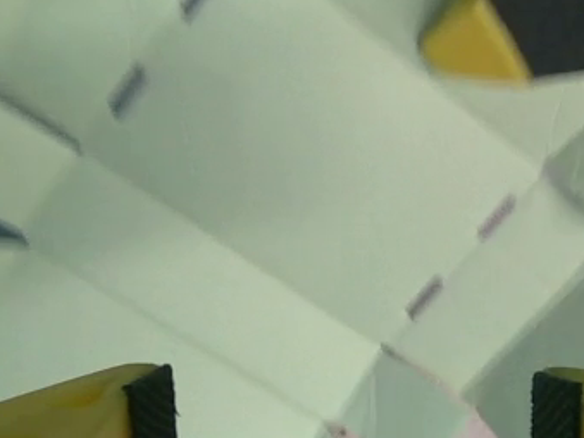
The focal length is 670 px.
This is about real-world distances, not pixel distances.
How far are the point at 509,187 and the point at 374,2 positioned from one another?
0.089m

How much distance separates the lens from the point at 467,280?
27.4 cm

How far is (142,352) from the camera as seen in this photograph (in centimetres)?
27.2

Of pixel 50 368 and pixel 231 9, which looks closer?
pixel 231 9

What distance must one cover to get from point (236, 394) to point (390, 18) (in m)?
0.158

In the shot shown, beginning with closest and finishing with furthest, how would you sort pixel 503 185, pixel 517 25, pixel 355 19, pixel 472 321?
pixel 517 25, pixel 355 19, pixel 503 185, pixel 472 321

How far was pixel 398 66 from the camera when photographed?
9.44 inches

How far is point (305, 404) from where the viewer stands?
28.4 centimetres

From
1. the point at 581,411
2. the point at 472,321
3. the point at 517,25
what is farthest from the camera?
the point at 472,321

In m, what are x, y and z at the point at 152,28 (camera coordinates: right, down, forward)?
(-0.049, -0.067, 0.236)

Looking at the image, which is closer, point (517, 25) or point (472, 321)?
point (517, 25)

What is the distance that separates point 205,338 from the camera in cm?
27.4

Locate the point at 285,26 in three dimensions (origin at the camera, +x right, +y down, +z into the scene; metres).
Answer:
(-0.002, -0.069, 0.236)

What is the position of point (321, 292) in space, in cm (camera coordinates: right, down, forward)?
(1.2, 2.9, 27.8)

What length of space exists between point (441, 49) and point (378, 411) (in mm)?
153

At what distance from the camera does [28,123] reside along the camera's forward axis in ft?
0.788

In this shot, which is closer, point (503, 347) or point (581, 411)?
point (581, 411)

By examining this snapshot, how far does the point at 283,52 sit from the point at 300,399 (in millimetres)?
140

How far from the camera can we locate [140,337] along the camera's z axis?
272 mm

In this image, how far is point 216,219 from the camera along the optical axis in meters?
0.265

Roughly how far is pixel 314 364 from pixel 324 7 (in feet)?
0.470

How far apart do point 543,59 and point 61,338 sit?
0.203 m

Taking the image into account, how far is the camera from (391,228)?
266 mm
